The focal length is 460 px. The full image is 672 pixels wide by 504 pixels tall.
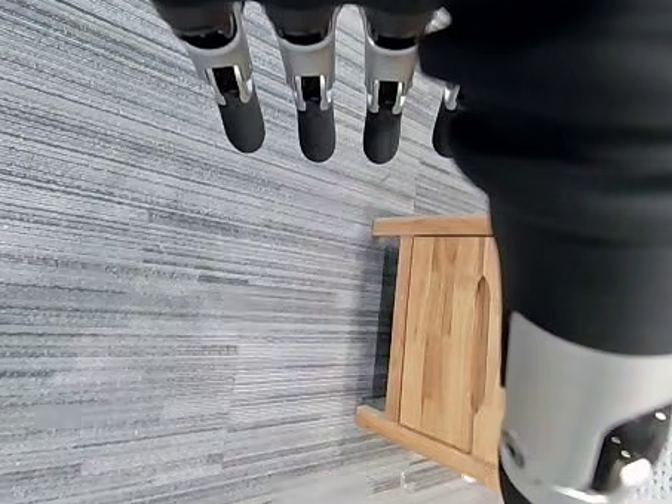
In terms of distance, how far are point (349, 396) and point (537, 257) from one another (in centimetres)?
86.5

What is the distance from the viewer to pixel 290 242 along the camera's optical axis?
0.798 meters

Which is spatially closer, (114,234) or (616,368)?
(616,368)

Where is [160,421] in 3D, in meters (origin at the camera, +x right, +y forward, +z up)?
(-0.244, 0.680, -0.238)

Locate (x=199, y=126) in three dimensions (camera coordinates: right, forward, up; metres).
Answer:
(-0.200, 0.695, 0.185)

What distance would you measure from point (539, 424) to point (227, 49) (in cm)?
12.4

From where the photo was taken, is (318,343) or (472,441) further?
(318,343)

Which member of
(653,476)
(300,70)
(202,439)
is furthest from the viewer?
(202,439)

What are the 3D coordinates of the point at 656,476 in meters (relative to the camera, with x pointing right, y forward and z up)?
(0.362, 0.501, -0.255)

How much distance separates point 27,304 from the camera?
0.580 metres

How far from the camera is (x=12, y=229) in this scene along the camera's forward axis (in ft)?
1.867

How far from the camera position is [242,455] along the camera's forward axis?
2.479 feet

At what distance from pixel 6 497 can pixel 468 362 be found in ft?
2.006

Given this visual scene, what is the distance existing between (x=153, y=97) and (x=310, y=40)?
1.947 feet

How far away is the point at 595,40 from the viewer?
0.045 m

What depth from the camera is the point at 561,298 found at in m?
0.066

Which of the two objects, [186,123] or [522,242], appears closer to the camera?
[522,242]

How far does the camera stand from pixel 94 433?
63.0 cm

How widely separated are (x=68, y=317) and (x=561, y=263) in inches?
25.89

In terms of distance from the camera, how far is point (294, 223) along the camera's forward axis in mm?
801

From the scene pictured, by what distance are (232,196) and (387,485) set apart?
660 millimetres

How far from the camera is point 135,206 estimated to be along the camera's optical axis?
0.647 metres

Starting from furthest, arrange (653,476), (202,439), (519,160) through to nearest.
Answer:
(202,439) → (653,476) → (519,160)
